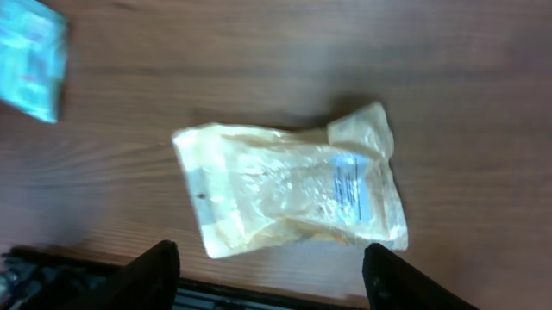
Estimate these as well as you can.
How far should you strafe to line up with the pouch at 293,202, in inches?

0.8in to the right

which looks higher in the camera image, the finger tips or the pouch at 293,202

the pouch at 293,202

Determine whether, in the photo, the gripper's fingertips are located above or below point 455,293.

above

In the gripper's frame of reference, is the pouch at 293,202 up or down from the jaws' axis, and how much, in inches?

3.6in down

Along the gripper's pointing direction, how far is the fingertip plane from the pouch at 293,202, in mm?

about 165mm

